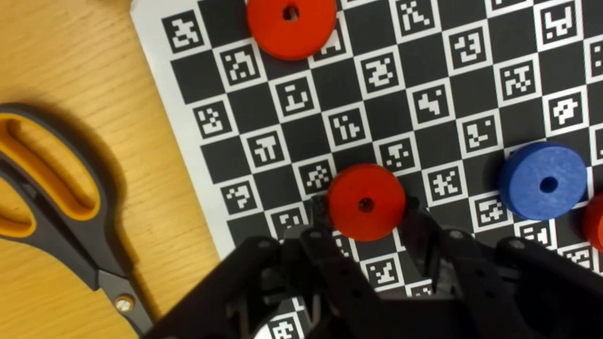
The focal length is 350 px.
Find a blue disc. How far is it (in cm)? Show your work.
Pixel: (543, 171)
Endpoints: (542, 142), (542, 220)
Apparent span = 220 − 142 = 78 px
Real span ≈ 3.7 cm
Distance = focal length × real span / apparent span = 350 × 3.7 / 78 = 16.6 cm
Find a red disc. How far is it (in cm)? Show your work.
Pixel: (367, 197)
Endpoints: (328, 202), (405, 202)
Apparent span = 405 − 328 = 77 px
Real span ≈ 3.5 cm
Distance = focal length × real span / apparent span = 350 × 3.5 / 77 = 15.9 cm
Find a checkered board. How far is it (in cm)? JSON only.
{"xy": [443, 81], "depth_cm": 15.8}
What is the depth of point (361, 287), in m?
0.09
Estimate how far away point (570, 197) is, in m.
0.16
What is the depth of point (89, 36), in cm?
16.0
